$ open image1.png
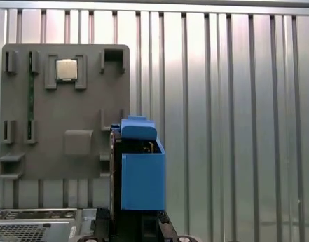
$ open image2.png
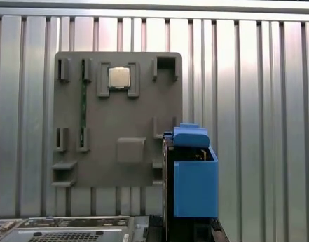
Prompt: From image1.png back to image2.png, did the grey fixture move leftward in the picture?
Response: no

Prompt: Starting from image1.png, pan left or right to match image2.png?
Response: left

